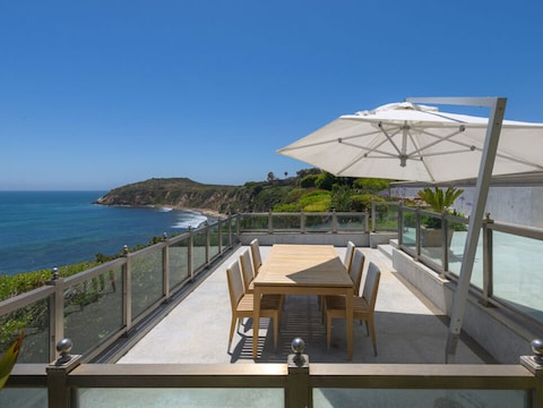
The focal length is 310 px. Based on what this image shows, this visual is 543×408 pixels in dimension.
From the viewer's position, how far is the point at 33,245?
3932cm

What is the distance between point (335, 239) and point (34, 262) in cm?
3187

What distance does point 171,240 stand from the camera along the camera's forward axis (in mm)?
4696

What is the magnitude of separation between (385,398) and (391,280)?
513 centimetres

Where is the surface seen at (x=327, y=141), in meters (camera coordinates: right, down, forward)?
(0.73, -0.80, 3.97)

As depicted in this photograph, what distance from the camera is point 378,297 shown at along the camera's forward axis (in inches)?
194

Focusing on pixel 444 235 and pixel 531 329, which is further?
pixel 444 235

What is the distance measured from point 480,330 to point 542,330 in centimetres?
81

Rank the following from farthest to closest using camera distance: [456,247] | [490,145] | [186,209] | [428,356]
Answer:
[186,209] → [456,247] → [428,356] → [490,145]

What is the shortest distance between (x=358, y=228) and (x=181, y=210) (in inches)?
2968

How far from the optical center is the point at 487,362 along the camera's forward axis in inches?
113

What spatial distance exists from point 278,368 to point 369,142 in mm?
3889

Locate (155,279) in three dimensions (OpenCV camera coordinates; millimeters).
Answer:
(-1560, 1028, 4436)

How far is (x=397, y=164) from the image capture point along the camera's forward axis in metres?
5.03

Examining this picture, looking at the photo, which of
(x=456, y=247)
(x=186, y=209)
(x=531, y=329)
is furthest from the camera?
(x=186, y=209)

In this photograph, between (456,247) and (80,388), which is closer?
(80,388)

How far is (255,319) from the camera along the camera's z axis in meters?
3.23

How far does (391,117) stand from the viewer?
2644mm

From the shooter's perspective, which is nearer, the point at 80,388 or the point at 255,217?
the point at 80,388

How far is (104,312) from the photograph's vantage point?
3.26 metres

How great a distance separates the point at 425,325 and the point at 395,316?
0.42 meters

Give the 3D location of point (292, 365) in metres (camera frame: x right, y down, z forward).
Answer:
(0.08, 0.57, 1.11)

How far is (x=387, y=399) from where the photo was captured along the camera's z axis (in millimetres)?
1140
